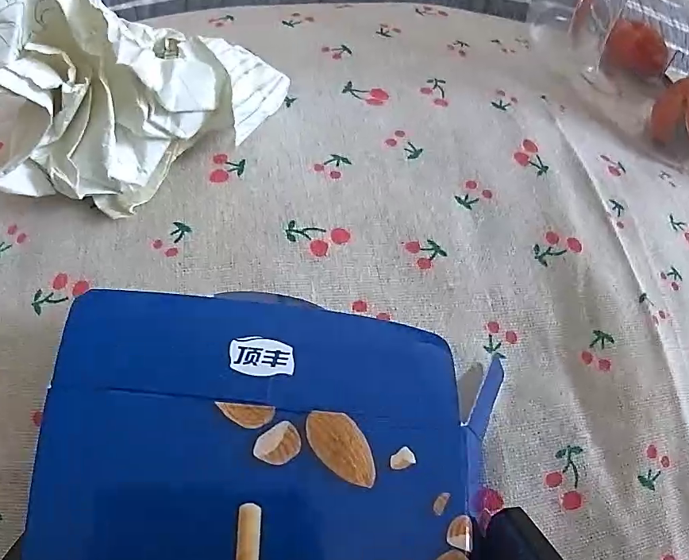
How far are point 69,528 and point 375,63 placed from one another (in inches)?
7.73

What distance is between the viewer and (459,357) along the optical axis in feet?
0.424

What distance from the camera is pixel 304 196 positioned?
15.4cm

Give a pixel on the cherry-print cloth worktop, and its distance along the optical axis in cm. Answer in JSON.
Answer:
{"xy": [618, 354], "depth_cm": 13.3}

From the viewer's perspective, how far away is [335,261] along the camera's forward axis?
5.58 inches

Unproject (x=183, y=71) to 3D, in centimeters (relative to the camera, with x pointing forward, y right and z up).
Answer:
(12.5, -4.3, 6.1)

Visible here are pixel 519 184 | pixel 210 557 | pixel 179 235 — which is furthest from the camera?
pixel 519 184

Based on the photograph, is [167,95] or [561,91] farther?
[561,91]

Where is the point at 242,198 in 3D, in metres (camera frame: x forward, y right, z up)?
(0.151, -0.031, 0.026)

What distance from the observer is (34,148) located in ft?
0.379

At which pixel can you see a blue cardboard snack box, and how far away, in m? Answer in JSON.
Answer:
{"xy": [249, 473], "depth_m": 0.084}

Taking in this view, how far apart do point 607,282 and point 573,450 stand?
0.060 m

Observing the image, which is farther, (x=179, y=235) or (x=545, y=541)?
(x=179, y=235)

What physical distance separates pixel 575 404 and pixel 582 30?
0.711 ft

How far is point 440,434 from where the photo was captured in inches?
3.85

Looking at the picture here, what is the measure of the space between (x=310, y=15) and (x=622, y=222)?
162 millimetres

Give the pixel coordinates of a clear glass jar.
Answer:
(674, 44)

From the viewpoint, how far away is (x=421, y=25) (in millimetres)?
216

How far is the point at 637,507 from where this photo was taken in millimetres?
108

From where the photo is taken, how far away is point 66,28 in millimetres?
103
